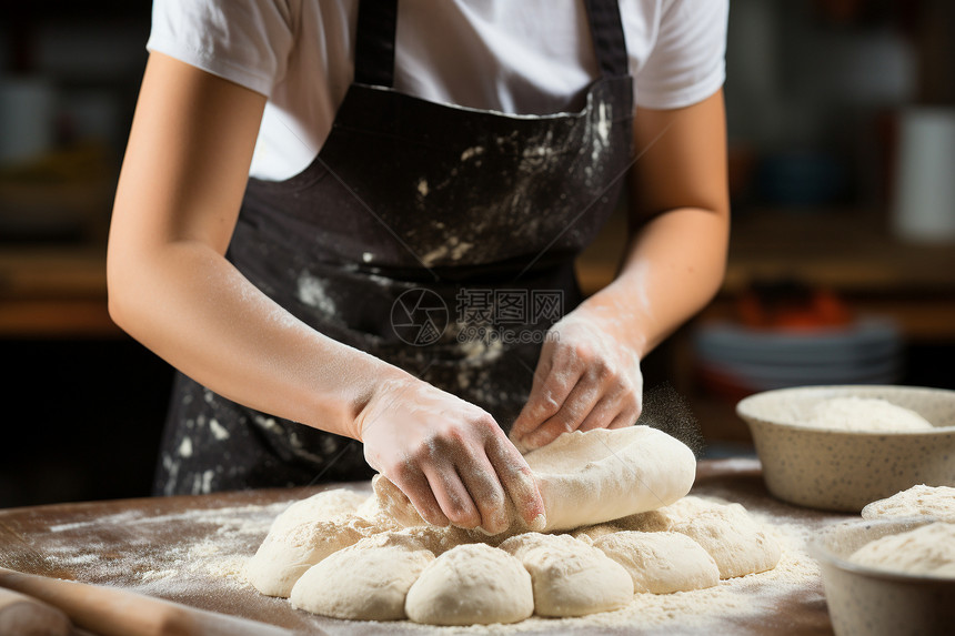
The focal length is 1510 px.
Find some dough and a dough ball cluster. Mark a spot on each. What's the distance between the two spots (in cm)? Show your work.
Dough: pixel (587, 477), depth ≈ 117.9 cm
Dough ball cluster: pixel (495, 568), depth ≈ 108.8 cm
Gap across the image ≈ 9.2 cm
Depth gap = 117.9 − 108.8 = 9.1 cm
Total distance = √(gap across the image² + depth gap²) = √(9.2² + 9.1²) = 12.9 cm
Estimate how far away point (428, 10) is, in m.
1.37
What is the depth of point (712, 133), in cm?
152.7
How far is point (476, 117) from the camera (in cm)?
138.3
